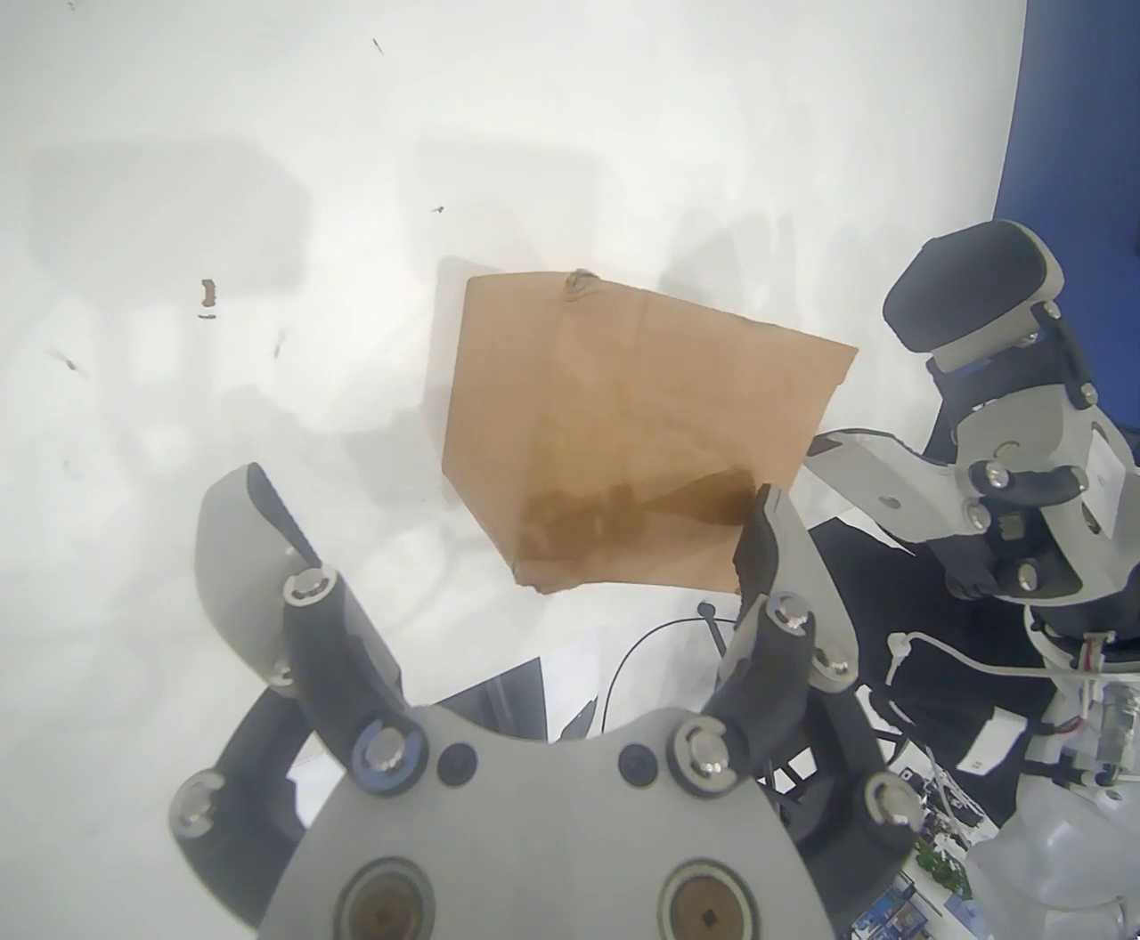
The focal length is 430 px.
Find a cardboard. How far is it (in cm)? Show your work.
Position in the image: (619, 425)
Opposite edges: (587, 582), (667, 297)
Size in pixels = sqrt((667 - 587)**2 + (582 - 297)**2) = 296 px
True size ~ 7.5 cm
Depth = focal length * true size / size in pixels = 430 * 7.5 / 296 = 10.9 cm
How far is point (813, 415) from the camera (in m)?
0.115
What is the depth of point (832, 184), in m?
0.219
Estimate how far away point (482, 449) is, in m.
0.132
